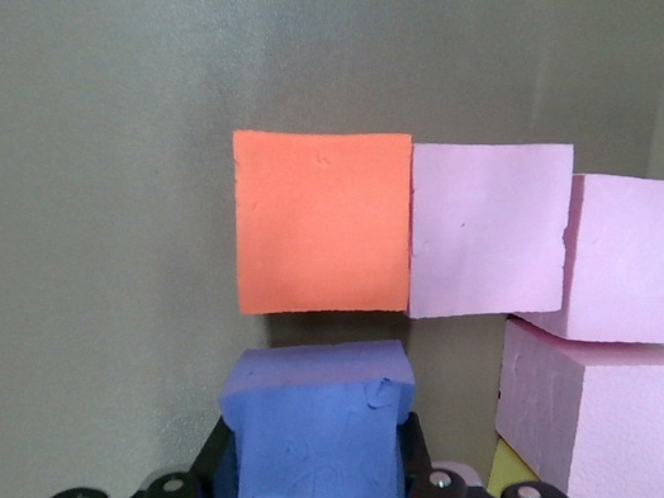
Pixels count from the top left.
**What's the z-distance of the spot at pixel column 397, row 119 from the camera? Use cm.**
22.3 cm

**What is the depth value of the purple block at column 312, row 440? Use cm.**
14.6 cm

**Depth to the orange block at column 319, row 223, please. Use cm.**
16.5 cm

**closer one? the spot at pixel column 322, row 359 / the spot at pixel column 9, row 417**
The spot at pixel column 322, row 359

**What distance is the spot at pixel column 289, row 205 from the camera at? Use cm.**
16.3 cm

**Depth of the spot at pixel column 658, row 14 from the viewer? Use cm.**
23.0 cm

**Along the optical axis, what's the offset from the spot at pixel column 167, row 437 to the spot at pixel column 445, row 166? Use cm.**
-6.5 cm

